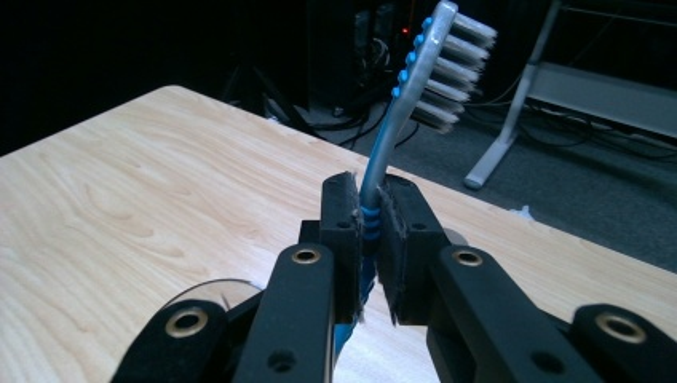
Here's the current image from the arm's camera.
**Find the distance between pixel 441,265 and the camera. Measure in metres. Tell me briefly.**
Pixel 441,265 is at a depth of 0.07 meters.

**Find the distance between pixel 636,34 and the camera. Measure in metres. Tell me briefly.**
Pixel 636,34 is at a depth of 1.21 meters.

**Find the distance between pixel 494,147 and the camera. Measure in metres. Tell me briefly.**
Pixel 494,147 is at a depth of 1.55 meters.

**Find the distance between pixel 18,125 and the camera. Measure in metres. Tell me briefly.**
Pixel 18,125 is at a depth of 0.85 meters.

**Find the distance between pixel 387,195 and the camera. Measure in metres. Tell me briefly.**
Pixel 387,195 is at a depth of 0.10 meters.

